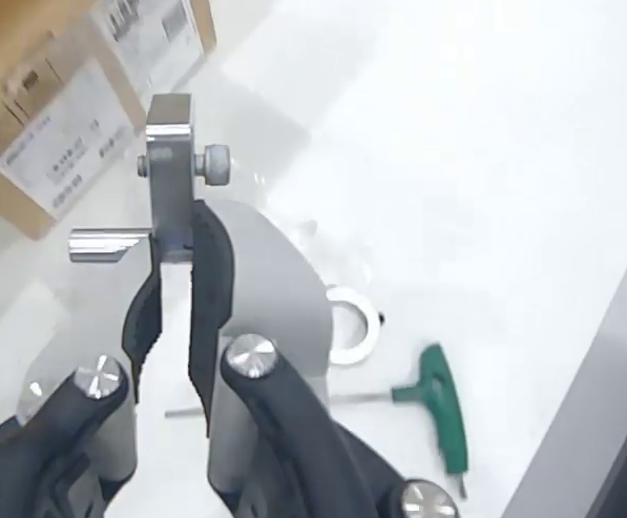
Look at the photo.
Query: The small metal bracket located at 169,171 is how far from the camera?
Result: approximately 12 cm
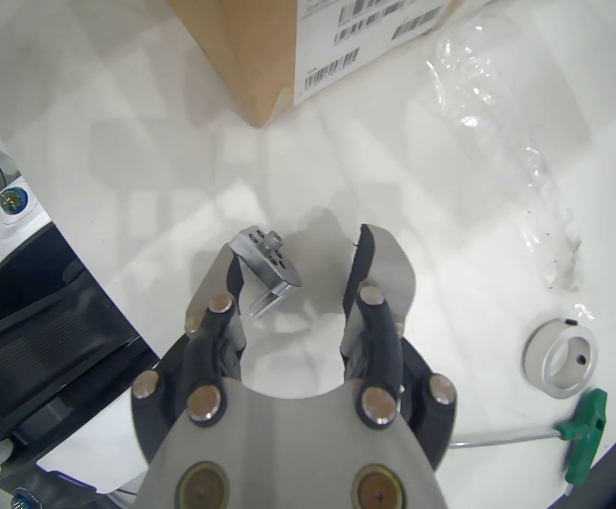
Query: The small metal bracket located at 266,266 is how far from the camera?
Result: approximately 11 cm
